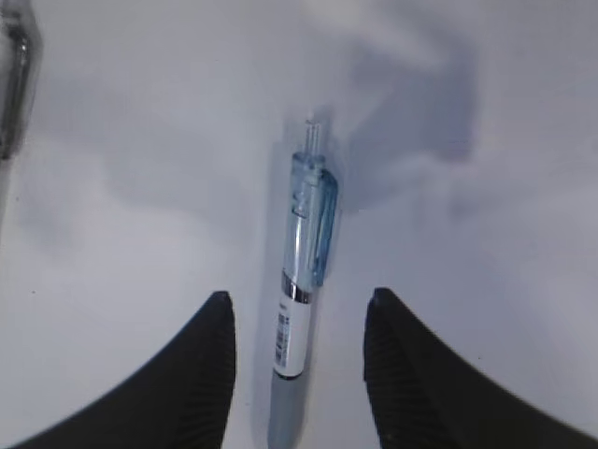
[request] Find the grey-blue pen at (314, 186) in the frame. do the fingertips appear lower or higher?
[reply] lower
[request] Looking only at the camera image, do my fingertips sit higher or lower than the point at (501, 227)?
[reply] lower
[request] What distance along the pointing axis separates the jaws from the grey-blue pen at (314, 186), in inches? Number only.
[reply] 1.5
